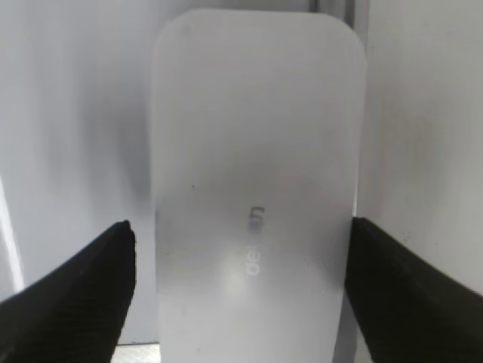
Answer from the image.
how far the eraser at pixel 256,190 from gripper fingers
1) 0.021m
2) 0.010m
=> 1) 0.021m
